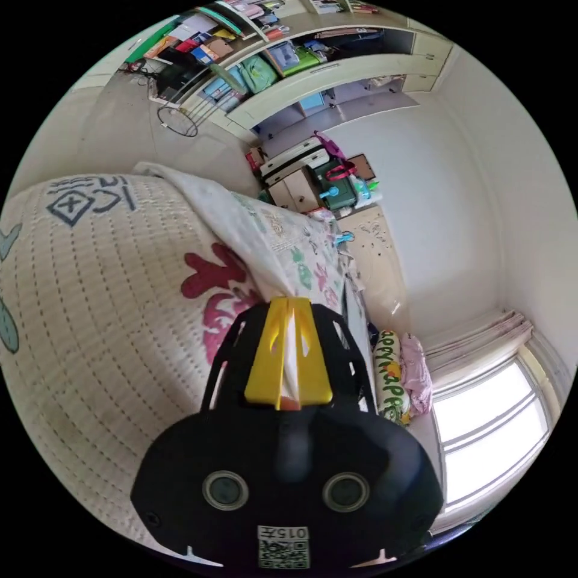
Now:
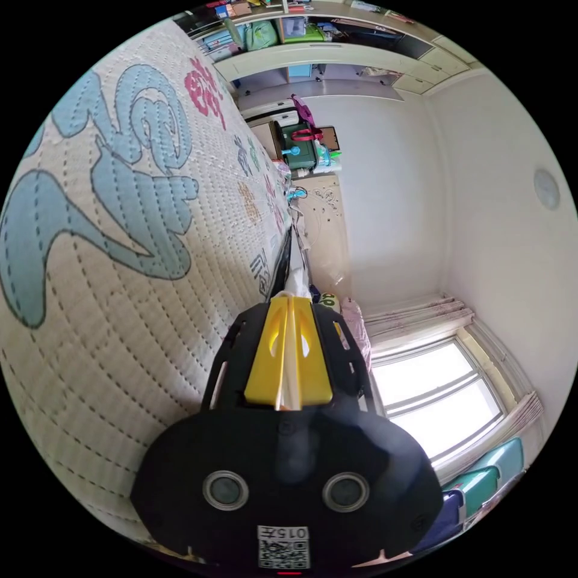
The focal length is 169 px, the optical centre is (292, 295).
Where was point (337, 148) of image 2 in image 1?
[373, 176]
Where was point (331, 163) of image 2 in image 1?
[371, 195]
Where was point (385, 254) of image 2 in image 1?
[440, 279]
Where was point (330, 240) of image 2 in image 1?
[382, 274]
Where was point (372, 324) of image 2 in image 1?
[433, 357]
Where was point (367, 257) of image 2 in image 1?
[423, 286]
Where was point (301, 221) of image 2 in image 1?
[352, 264]
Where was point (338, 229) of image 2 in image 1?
[390, 261]
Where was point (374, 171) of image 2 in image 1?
[415, 192]
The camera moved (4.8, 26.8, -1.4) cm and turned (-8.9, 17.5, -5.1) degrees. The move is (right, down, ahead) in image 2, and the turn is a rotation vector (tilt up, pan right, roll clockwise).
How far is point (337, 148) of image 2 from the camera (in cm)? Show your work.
Same point in image 1: (373, 176)
Lens distortion: too large to triangulate
Estimated depth ≈ 184.7 cm
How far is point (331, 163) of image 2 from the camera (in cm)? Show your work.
Same point in image 1: (371, 195)
Lens distortion: too large to triangulate
Estimated depth ≈ 189.1 cm
